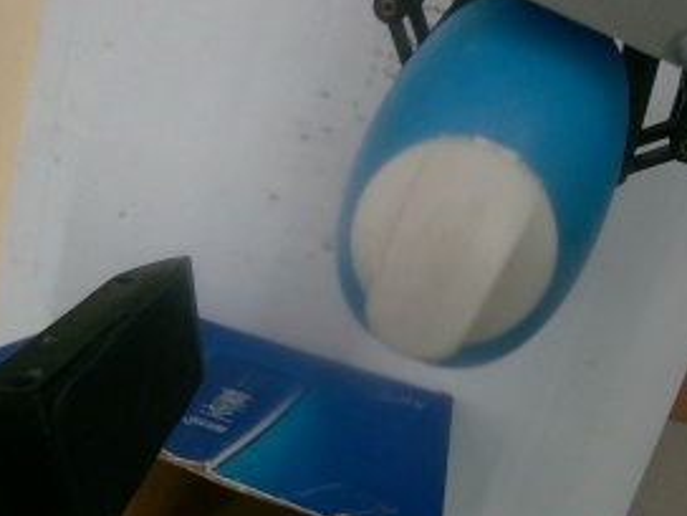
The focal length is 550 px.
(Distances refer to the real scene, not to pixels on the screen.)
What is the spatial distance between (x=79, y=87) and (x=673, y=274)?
1.426 ft

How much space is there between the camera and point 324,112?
14.74 inches

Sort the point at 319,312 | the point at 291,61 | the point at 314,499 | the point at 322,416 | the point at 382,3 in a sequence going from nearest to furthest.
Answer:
the point at 382,3, the point at 314,499, the point at 322,416, the point at 291,61, the point at 319,312

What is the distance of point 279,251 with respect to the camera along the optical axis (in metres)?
0.398

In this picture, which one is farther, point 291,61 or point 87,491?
point 291,61

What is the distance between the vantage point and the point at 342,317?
397 millimetres

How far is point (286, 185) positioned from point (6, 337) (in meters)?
0.263

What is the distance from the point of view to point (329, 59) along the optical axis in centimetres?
36.8

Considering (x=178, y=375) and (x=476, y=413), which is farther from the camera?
(x=476, y=413)

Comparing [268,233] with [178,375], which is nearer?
[178,375]

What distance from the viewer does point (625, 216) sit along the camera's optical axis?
1.128 ft

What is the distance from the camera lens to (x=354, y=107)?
36.9cm

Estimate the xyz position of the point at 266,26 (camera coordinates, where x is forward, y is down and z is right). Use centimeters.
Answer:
(37.3, -15.7, -5.2)

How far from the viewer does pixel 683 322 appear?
13.68 inches

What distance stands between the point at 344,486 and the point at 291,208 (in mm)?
196

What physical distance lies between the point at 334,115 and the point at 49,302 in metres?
0.267

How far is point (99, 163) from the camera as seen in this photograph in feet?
1.367

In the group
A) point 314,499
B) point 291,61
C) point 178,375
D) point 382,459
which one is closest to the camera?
point 178,375

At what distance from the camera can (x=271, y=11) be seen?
37.1 centimetres

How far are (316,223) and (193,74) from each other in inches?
5.33

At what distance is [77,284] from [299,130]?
0.694ft

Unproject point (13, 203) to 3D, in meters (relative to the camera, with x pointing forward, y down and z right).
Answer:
(0.436, -0.042, -0.249)

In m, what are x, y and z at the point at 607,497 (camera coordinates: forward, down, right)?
(0.378, 0.170, 0.188)
